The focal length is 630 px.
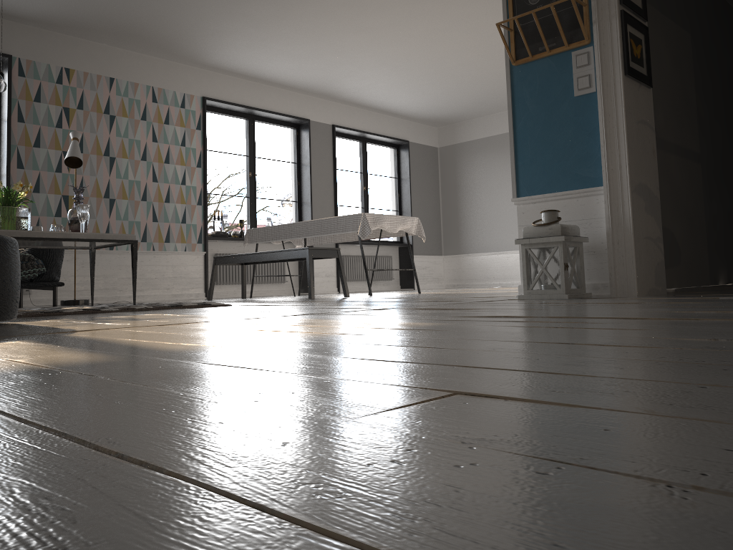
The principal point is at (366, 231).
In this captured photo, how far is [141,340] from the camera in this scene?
4.60ft

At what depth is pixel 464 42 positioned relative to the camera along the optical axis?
25.2 feet

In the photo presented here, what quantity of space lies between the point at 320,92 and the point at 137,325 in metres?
7.82

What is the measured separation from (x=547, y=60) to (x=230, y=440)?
12.0 ft

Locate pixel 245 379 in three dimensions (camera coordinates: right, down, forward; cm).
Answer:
(-14, 17, 74)

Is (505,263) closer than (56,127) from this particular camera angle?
No

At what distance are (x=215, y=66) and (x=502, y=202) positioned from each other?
5285 mm

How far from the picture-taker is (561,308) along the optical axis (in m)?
2.30

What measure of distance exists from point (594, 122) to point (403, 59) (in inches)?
199

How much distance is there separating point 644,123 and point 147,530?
3.72 metres

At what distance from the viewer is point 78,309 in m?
3.51

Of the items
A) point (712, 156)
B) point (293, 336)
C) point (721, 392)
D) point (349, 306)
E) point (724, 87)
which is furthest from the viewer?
point (724, 87)

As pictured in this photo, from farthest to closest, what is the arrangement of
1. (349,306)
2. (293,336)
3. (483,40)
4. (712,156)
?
(483,40), (712,156), (349,306), (293,336)

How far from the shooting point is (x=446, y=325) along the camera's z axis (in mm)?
1553

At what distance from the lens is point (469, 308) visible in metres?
2.54

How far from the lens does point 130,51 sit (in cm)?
761

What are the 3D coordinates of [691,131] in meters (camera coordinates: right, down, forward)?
(2.84, -0.88, 5.54)

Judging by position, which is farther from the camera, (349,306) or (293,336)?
(349,306)

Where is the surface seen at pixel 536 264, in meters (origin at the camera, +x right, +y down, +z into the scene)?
(0.90, 0.18, 3.37)

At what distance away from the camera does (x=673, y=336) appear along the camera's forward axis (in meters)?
1.09

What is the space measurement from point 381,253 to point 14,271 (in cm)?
868

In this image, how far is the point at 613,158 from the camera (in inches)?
133

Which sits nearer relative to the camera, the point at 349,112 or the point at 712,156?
the point at 712,156
